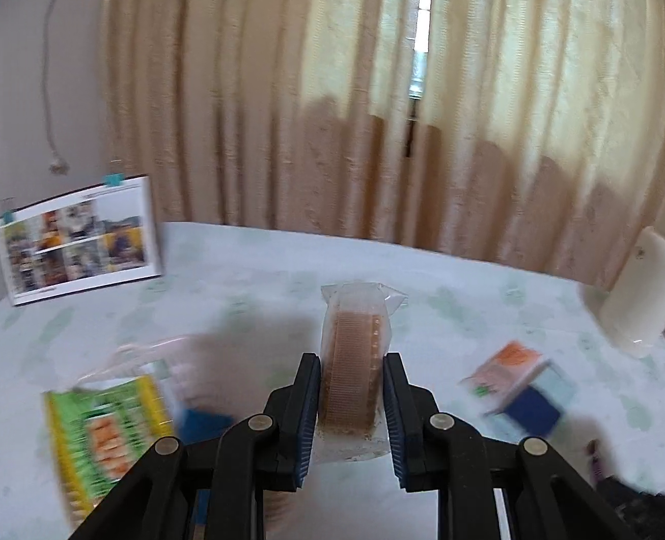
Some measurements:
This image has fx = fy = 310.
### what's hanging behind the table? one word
Curtains

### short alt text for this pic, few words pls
Gripper holding a clear-wrapped snack

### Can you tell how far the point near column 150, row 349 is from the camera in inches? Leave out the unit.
11.5

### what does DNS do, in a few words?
Translates domain names to IP addresses

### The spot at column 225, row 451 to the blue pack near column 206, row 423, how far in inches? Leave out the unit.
6.4

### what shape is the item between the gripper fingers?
It's a long, narrow rectangular block.

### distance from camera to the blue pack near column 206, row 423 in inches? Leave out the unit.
7.7

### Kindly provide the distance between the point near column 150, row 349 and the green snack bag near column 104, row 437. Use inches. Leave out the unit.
6.2

